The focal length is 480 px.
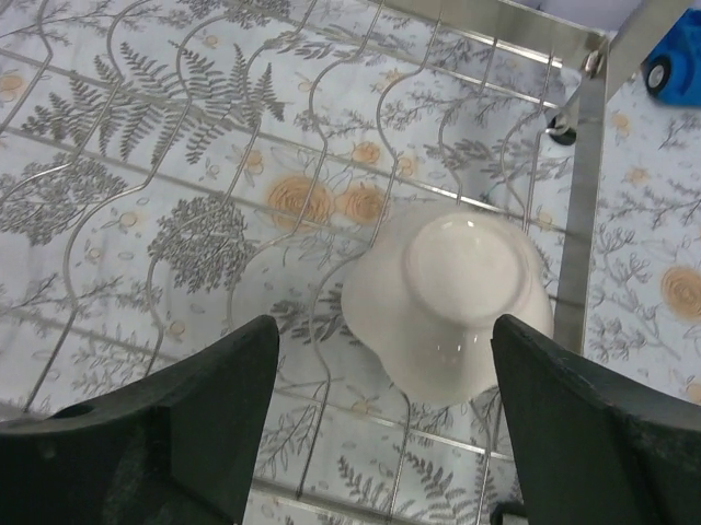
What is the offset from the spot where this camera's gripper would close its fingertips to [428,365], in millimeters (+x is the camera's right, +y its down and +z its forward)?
(19, 19, 28)

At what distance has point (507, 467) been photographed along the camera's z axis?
0.25 m

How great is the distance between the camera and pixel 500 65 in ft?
1.16

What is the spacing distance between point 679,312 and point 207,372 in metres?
0.31

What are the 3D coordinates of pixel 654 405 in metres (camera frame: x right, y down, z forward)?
(0.049, 0.023, 0.072)

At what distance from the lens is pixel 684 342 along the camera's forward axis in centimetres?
28.4

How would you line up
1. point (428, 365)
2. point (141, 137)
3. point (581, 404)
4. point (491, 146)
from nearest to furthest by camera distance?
point (581, 404) < point (428, 365) < point (141, 137) < point (491, 146)

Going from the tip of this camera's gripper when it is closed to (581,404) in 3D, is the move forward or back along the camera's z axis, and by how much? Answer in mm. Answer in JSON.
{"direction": "back", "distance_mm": 69}

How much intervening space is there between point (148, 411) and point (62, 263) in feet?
0.76

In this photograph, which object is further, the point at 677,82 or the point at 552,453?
the point at 677,82

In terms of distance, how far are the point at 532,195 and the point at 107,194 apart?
0.27m

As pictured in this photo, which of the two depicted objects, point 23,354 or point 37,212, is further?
point 37,212

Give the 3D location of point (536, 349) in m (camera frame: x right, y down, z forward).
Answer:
(0.043, 0.020, 0.106)

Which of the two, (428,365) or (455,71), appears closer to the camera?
(428,365)

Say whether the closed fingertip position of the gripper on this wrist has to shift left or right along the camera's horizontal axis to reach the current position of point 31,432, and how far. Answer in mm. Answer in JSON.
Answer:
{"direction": "left", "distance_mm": 48}

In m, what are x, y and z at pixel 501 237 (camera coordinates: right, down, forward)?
(0.059, -0.010, 0.182)

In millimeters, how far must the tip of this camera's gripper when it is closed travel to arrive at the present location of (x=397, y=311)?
36

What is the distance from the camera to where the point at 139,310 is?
0.865 ft

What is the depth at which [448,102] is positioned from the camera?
0.34 meters

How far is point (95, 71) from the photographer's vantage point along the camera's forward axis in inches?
12.51

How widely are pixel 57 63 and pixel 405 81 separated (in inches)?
8.98

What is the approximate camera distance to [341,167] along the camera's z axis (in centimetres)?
30.8

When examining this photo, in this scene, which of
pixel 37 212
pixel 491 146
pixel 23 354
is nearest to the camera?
pixel 23 354

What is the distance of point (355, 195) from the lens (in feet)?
0.99

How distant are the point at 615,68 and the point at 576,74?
0.335 ft

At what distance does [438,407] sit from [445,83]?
0.23m

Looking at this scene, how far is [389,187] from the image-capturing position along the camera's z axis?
305 mm
